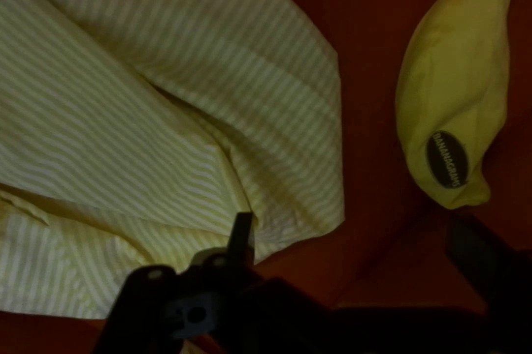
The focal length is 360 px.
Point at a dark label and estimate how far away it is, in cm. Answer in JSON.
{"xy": [448, 162], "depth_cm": 29.9}
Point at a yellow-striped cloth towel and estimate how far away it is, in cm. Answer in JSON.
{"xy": [154, 104], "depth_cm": 24.9}
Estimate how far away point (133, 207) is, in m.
0.291
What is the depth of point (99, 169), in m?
0.277
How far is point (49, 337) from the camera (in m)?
0.361
